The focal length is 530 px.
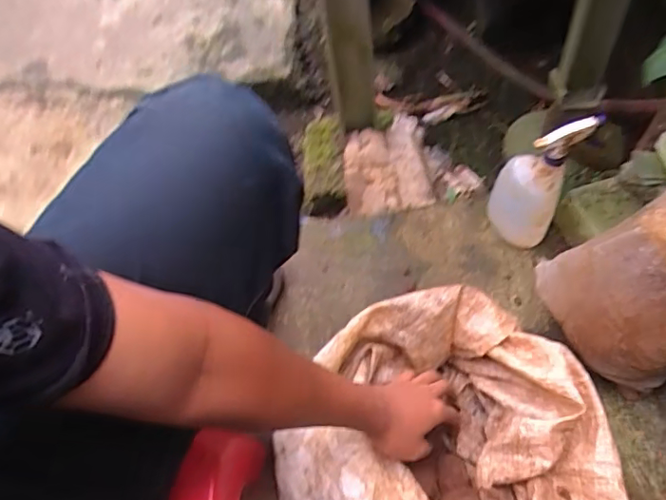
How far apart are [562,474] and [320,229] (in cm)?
52.4

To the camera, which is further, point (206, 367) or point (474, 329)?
point (474, 329)

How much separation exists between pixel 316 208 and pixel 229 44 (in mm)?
445

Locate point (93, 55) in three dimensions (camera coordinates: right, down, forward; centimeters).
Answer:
(-48.3, -40.2, 119.6)

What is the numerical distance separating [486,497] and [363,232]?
464 mm

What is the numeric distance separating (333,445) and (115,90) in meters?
0.852

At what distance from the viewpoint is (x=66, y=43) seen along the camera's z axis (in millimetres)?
1226

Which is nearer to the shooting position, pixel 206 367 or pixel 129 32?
pixel 206 367

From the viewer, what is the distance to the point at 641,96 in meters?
0.965

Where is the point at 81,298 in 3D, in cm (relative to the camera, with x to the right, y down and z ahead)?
(-13.5, 2.7, 31.5)

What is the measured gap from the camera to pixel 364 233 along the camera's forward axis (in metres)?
0.899

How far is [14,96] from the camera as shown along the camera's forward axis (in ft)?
3.817

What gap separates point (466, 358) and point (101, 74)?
91.9cm

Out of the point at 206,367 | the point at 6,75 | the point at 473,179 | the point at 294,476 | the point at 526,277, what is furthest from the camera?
the point at 6,75

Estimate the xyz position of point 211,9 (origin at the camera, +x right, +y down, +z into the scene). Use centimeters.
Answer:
(-24.8, -51.2, 119.5)

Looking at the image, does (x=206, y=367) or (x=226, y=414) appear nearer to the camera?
(x=206, y=367)

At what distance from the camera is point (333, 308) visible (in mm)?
851

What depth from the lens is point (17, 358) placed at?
29.9cm

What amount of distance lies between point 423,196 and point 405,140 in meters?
0.129

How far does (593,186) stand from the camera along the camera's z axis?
828 millimetres

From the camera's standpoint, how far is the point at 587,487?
1.899 ft

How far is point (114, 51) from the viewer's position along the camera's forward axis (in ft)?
4.021

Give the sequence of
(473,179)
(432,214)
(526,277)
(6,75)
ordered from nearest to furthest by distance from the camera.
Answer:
(526,277)
(432,214)
(473,179)
(6,75)
